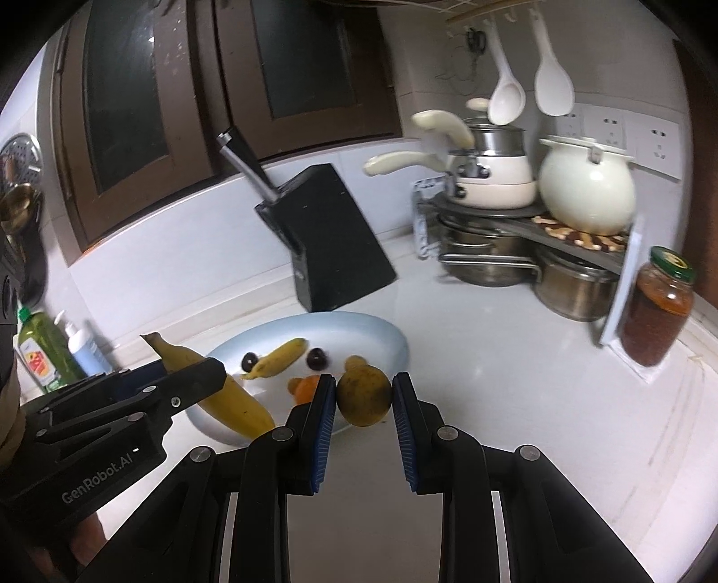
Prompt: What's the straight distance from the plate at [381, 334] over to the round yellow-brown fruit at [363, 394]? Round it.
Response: Around 10 in.

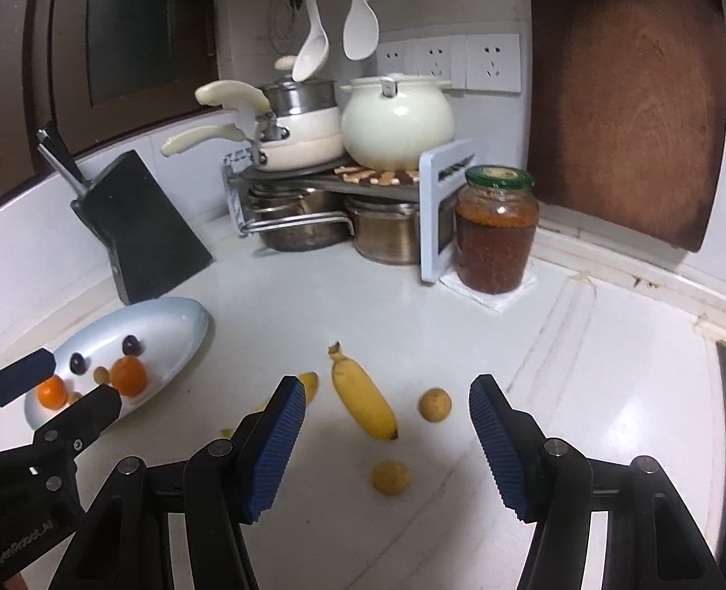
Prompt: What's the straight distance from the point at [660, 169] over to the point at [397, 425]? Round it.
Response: Around 16 in.

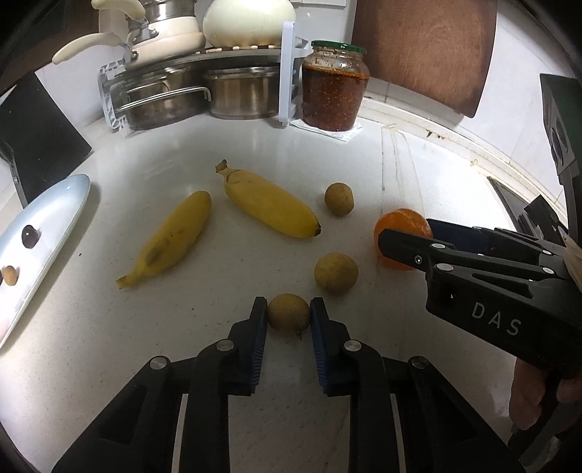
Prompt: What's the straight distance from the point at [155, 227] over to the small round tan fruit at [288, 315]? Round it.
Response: Around 5 in.

